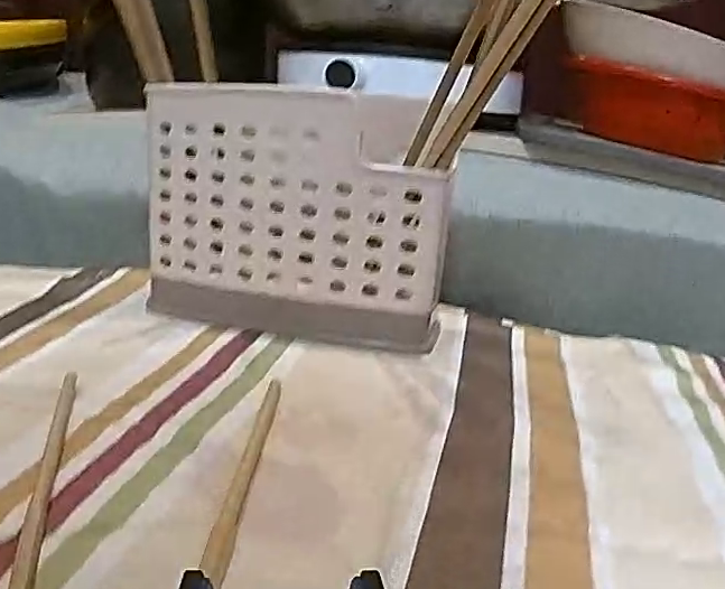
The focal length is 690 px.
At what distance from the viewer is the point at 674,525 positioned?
24.9 cm

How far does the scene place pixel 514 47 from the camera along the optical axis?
0.315m

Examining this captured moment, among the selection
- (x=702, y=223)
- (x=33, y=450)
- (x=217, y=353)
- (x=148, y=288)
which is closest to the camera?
(x=33, y=450)

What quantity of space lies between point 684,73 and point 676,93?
2.2cm

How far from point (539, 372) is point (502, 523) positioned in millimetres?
164

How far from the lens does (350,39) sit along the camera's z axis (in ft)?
2.008

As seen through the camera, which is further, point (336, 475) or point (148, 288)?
point (148, 288)

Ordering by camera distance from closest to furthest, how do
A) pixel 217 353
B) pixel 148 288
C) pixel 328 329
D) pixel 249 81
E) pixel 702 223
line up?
pixel 217 353 → pixel 328 329 → pixel 148 288 → pixel 702 223 → pixel 249 81

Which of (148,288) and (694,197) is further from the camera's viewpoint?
(694,197)

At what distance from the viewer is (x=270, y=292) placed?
407 mm

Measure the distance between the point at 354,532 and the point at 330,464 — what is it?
1.86 inches

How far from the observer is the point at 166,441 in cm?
27.4

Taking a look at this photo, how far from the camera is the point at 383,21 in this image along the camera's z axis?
588 mm

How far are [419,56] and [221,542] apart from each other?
49.3 cm

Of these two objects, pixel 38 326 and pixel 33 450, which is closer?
pixel 33 450

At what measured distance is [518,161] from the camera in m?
0.580

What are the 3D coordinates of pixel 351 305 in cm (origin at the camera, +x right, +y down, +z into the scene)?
(-0.6, 0.6, 40.0)

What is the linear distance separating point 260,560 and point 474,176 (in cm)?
41.3

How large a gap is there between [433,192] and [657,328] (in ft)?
0.841

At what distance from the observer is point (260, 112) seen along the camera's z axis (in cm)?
37.7

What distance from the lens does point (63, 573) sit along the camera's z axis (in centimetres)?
18.6

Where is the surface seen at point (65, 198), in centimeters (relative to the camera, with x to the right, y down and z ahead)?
(-26.6, -9.5, 58.8)

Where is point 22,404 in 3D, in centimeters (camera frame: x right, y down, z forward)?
(-15.8, 4.8, 29.2)
